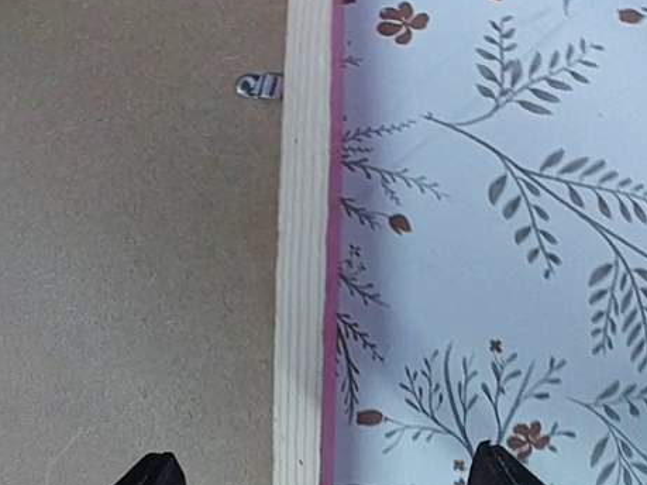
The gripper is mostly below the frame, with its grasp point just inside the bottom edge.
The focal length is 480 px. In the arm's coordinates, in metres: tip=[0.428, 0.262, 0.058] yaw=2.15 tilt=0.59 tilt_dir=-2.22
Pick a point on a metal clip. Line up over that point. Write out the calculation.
Metal clip: pixel (255, 86)
Spot straight below the gripper: (358, 415)
Error right in the picture ≈ -0.031 m
Error up in the picture ≈ 0.108 m
Picture right, in the arm's axes = (cos(yaw), sin(yaw)) = (cos(2.15), sin(2.15)) = (-0.547, 0.837)
Picture up, in the arm's axes = (-sin(yaw), cos(yaw)) = (-0.837, -0.547)
Move = error right * picture right + error up * picture up = -0.031 * (-0.547, 0.837) + 0.108 * (-0.837, -0.547) = (-0.073, -0.085) m
Target = tip + move = (0.428, 0.262) + (-0.073, -0.085) = (0.355, 0.177) m
Length of the move = sqrt((-0.073)^2 + (-0.085)^2) = 0.112 m
Lined up before the move (within 0.02 m)? 0.112 >= 0.02, so no
